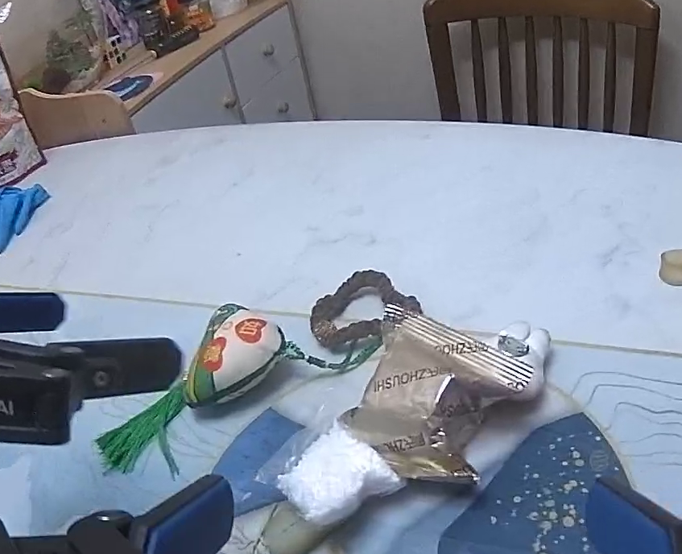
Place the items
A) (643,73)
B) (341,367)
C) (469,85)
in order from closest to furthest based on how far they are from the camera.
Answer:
(341,367) < (643,73) < (469,85)

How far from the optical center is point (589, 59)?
107.2cm

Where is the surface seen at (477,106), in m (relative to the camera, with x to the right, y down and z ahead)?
(0.277, -0.360, 1.200)

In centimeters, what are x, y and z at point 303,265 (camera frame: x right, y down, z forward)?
(-3.0, -1.0, 48.5)

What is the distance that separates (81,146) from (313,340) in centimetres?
62.6

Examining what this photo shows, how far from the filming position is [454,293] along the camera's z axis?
0.421 metres

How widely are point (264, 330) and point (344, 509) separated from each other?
5.36 inches

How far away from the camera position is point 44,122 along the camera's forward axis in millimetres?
865

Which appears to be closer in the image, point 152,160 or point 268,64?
point 152,160

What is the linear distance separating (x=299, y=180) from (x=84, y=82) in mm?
642

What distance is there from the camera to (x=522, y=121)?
1208 millimetres

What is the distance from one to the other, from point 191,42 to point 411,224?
788 millimetres

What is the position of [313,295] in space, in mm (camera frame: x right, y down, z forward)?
(-21, 13, 453)

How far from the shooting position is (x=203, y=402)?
1.197 feet

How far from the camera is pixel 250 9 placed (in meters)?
1.194

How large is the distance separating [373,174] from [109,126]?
0.486 metres

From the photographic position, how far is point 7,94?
74.8cm

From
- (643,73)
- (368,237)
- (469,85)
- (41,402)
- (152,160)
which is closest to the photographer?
(41,402)

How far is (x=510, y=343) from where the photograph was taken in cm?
33.9

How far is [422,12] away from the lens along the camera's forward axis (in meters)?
1.071

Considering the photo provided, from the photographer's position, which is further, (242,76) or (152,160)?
(242,76)

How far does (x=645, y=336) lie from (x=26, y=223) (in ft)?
2.273

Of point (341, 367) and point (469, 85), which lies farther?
point (469, 85)
